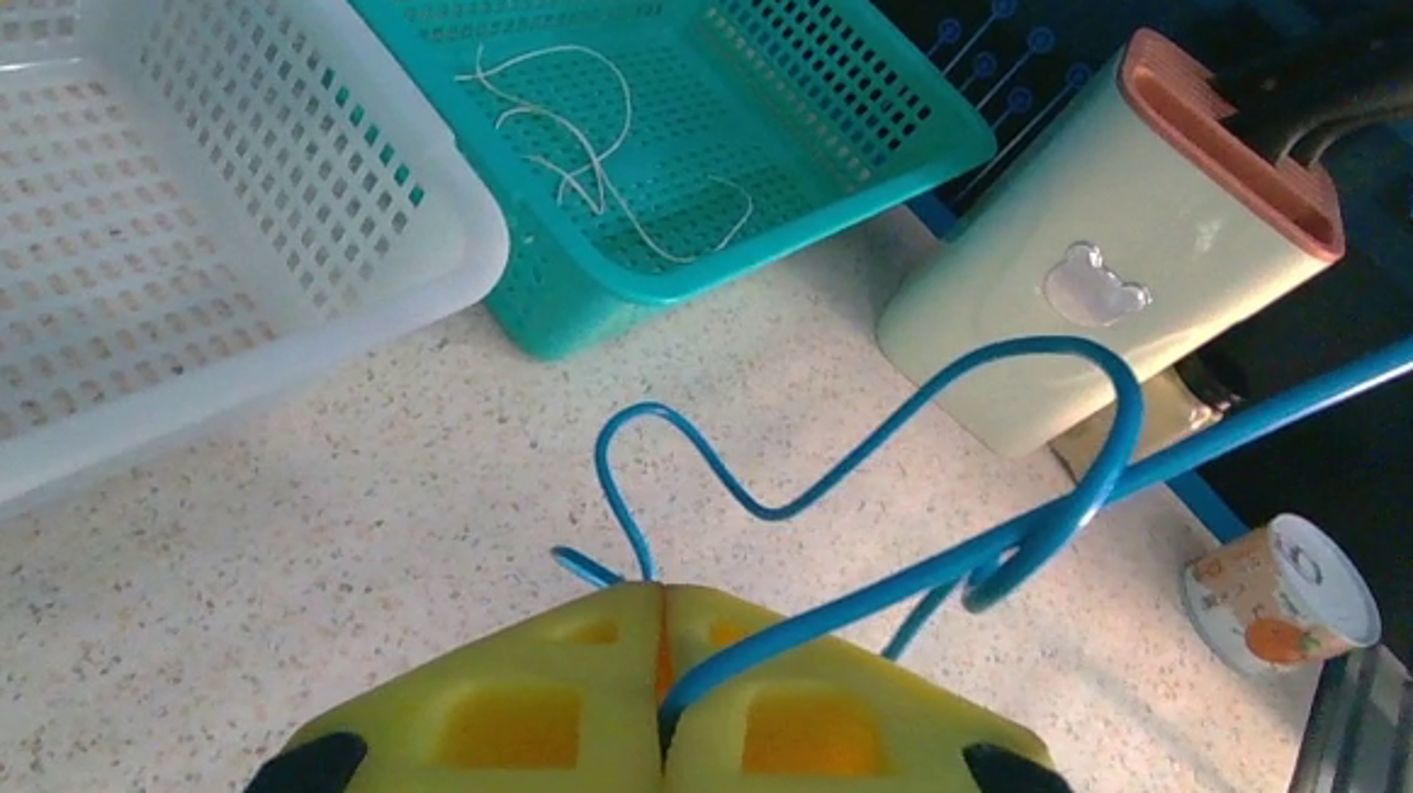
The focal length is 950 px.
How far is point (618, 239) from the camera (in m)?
0.513
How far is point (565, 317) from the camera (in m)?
0.393
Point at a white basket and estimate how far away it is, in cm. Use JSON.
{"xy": [169, 190], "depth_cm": 39.7}
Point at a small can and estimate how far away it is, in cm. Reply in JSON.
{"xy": [1275, 599], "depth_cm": 50.5}
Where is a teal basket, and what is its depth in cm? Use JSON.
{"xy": [774, 86], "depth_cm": 64.9}
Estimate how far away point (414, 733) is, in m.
0.064
